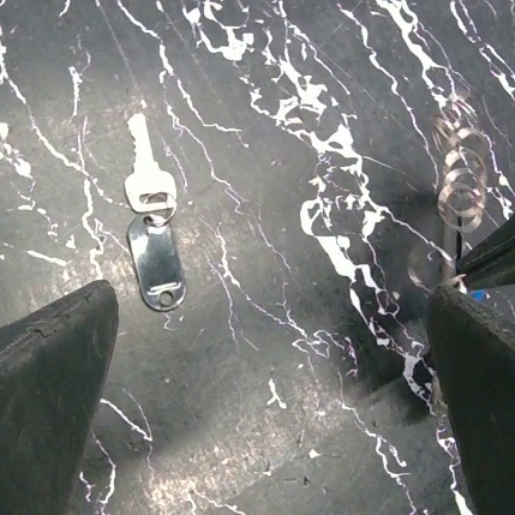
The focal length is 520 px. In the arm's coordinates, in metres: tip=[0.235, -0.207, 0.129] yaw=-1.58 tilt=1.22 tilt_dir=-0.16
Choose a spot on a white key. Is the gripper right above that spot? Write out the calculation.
White key: at (151, 181)
Going straight down, the gripper lands at: (187, 336)
Offset right in the picture ≈ -0.023 m
Offset up in the picture ≈ 0.076 m
Picture right, in the arm's axes = (cos(yaw), sin(yaw)) = (cos(-1.58), sin(-1.58)) = (-0.009, -1.000)
Picture up, in the arm's axes = (-sin(yaw), cos(yaw)) = (1.000, -0.009)
Move = offset right × picture right + offset up × picture up = -0.023 × (-0.009, -1.000) + 0.076 × (1.000, -0.009) = (0.076, 0.022) m
New position = tip + move = (0.235, -0.207) + (0.076, 0.022) = (0.311, -0.185) m
Distance to move = √(0.076² + 0.022²) = 0.079 m
Lined up (within 0.02 m)? 0.079 ≥ 0.02, so no
